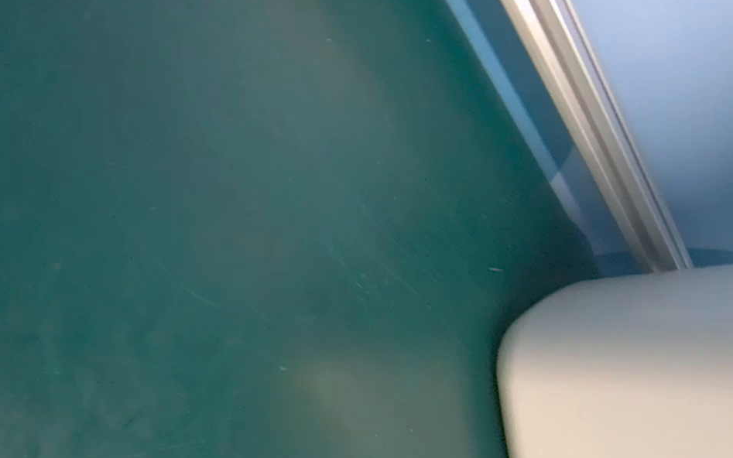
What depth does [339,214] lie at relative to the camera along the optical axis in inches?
15.07

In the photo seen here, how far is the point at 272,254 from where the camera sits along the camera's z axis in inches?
13.03

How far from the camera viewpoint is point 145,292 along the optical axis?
0.850 feet

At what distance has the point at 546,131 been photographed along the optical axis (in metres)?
0.597

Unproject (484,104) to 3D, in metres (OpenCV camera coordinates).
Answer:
(0.099, -0.105, 0.545)

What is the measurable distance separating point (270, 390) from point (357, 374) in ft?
0.270

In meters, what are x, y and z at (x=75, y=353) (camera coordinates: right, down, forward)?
(-0.142, 0.057, 0.226)

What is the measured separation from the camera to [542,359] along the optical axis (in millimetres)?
479

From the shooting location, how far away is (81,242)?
23.5 centimetres

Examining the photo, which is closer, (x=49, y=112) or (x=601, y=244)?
(x=49, y=112)

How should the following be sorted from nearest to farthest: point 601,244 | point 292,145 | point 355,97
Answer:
point 292,145 → point 355,97 → point 601,244

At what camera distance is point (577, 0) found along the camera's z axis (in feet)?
1.578

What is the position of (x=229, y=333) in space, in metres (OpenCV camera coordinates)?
(-0.082, 0.059, 0.299)

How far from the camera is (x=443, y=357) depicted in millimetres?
464

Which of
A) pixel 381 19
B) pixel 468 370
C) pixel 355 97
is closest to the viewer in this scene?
pixel 355 97

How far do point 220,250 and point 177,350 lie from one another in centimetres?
6.2

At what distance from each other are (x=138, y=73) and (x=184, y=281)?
0.111 metres

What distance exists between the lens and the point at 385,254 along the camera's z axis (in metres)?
0.417

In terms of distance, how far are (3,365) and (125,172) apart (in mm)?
111

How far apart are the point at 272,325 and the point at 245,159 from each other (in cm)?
9.9

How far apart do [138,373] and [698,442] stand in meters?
0.376

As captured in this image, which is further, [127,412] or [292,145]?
[292,145]

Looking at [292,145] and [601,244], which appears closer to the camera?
[292,145]
